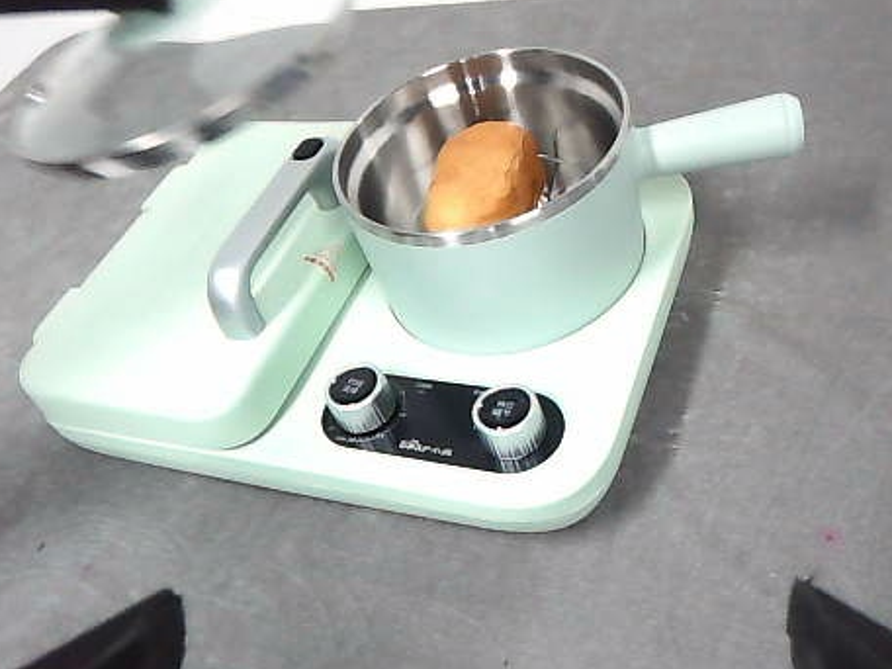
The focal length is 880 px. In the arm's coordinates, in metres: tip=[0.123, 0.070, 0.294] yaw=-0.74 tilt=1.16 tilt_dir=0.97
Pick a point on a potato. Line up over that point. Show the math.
Potato: at (490, 171)
Where the gripper would land: below the image
Error right in the image ~ -0.035 m
Error up in the image ~ 0.325 m
Image right, in the arm's axes = (cos(yaw), sin(yaw)) = (cos(-0.74), sin(-0.74)) = (0.738, -0.674)
Image up, in the arm's axes = (-sin(yaw), cos(yaw)) = (0.674, 0.738)
Move = error right * image right + error up * image up = -0.035 * (0.738, -0.674) + 0.325 * (0.674, 0.738) = (0.193, 0.263) m
Target = tip + move = (0.123, 0.070) + (0.193, 0.263) = (0.316, 0.333) m
Length of the move = sqrt(0.193**2 + 0.263**2) = 0.326 m
Lined up before moving (within 0.02 m)? 0.326 >= 0.02, so no
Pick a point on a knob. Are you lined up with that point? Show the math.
Knob: at (358, 396)
Where the gripper would land: below the image
Error right in the image ~ -0.124 m
Error up in the image ~ 0.250 m
Image right, in the arm's axes = (cos(yaw), sin(yaw)) = (cos(-0.74), sin(-0.74)) = (0.738, -0.674)
Image up, in the arm's axes = (-sin(yaw), cos(yaw)) = (0.674, 0.738)
Move = error right * image right + error up * image up = -0.124 * (0.738, -0.674) + 0.250 * (0.674, 0.738) = (0.077, 0.268) m
Target = tip + move = (0.123, 0.070) + (0.077, 0.268) = (0.200, 0.338) m
Length of the move = sqrt(0.077**2 + 0.268**2) = 0.279 m
Lined up (within 0.02 m)? 0.279 >= 0.02, so no
